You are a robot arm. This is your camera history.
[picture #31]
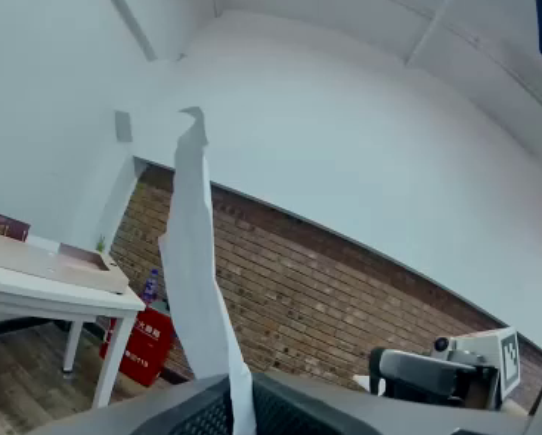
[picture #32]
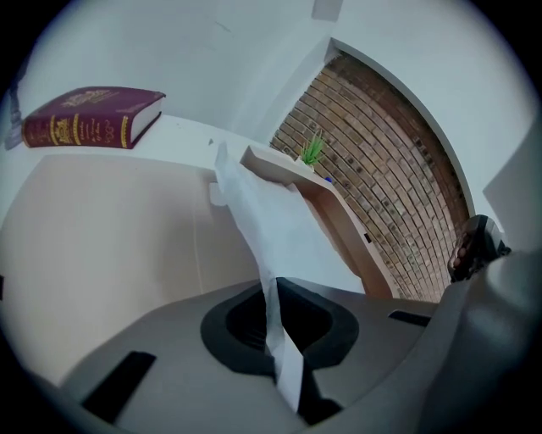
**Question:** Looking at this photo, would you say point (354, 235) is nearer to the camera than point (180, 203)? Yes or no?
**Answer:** no

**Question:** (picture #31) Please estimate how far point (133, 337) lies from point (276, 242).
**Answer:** 109 cm

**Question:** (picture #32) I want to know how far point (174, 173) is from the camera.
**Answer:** 12 cm

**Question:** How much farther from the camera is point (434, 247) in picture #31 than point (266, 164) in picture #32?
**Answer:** 112 cm

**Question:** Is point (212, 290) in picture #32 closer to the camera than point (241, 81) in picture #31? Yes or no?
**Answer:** yes

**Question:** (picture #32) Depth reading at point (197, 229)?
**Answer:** 10 cm

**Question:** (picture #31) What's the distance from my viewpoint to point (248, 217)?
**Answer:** 144 cm

